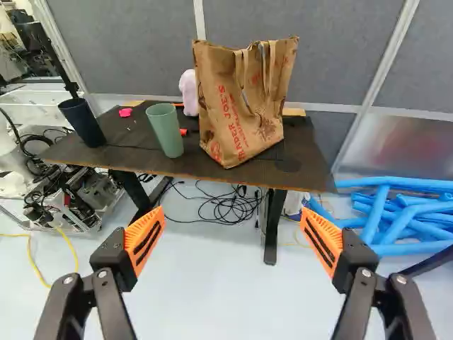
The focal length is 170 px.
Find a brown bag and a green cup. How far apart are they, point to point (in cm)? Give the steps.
Brown bag: pixel (243, 83), depth ~ 45.6 cm
Green cup: pixel (163, 116), depth ~ 49.3 cm
Offset in the image plane ~ 24.3 cm
Depth offset = 49.3 - 45.6 = 3.7 cm
Total distance = sqrt(offset in the image plane**2 + depth offset**2) = sqrt(24.3**2 + 3.7**2) = 24.6 cm
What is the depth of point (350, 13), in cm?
69.3
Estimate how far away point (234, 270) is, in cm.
91.7
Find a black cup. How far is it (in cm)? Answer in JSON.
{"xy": [76, 110], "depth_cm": 56.3}
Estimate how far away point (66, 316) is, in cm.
8.2
